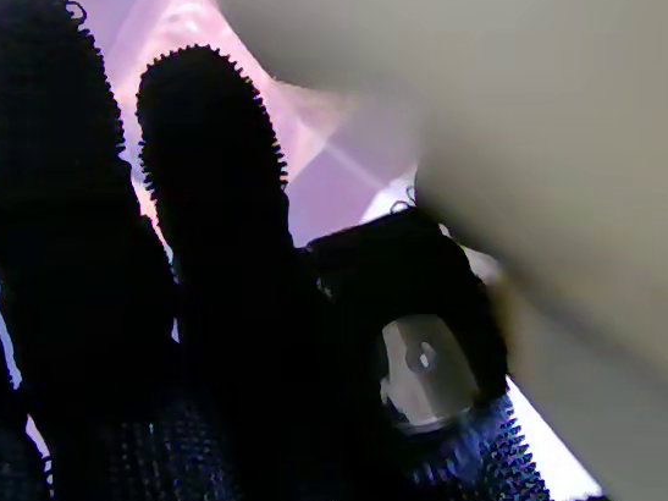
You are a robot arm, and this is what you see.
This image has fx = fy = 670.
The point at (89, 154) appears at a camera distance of 3.5 in.
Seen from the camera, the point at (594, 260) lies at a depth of 2.7 in.
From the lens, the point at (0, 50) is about 3.3 in away.
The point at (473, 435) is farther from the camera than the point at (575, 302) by 0.9 in.
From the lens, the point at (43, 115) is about 3.4 in away.
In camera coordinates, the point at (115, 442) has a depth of 3.5 in.
